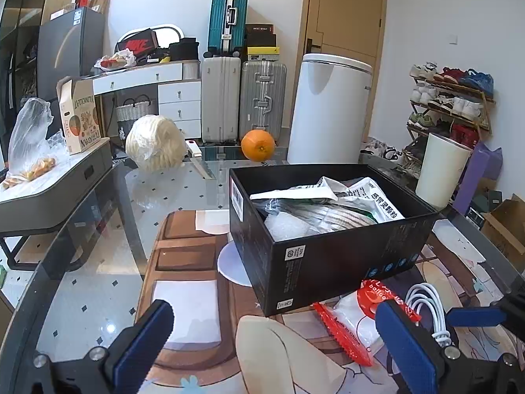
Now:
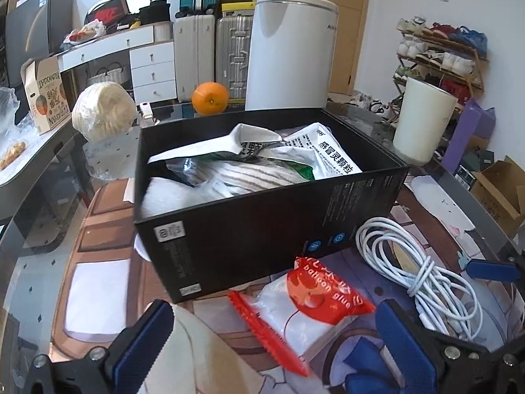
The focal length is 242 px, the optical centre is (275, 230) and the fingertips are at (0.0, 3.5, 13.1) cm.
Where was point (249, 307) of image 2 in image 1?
[334, 315]
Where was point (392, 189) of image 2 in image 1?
[426, 230]
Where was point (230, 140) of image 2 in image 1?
[329, 189]
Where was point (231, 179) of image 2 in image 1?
[333, 219]
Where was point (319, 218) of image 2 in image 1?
[381, 251]
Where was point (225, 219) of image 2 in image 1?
[329, 247]
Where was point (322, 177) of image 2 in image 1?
[383, 220]
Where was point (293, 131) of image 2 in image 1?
[351, 183]
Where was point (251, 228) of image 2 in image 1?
[341, 255]
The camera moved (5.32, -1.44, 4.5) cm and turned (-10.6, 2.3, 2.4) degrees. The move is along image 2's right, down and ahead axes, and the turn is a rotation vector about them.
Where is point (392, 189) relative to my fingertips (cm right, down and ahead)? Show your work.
Same point in image 1: (426, 230)
Lens distortion: too large to triangulate
Depth ~ 15.9 cm
Right of the camera ~ 8.5 cm
Down from the camera ~ -3.0 cm
Offset = (right, down, depth) - fingertips = (8.5, -3.0, 15.9) - (0.0, 3.5, 13.1) = (8.5, -6.5, 2.8) cm
Would closing now pinch that exact spot? no
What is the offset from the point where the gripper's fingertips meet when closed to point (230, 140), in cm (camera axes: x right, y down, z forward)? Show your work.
Same point in image 1: (329, 189)
Lens distortion: small
Without the rotation = (329, 189) rotated by (10.6, -2.3, -2.4) degrees = (319, 139)
Shift in x = 319 - 230 = 89 px
Pixels from centre = 319 - 275 = 44 px
Depth = (focal length * move right - pixels from centre * move ahead) / shift = (242 * 5.32 - 44 * 4.5) / 89 = (1287.44 - 198) / 89 = 1089.44 / 89 = 12.2 cm
Right of the camera ~ -2.4 cm
Down from the camera ~ -4.8 cm
Offset = (right, down, depth) - fingertips = (-2.4, -4.8, 12.2) - (0.0, 3.5, 13.1) = (-2.4, -8.3, -0.9) cm
Would closing now pinch that exact spot? no
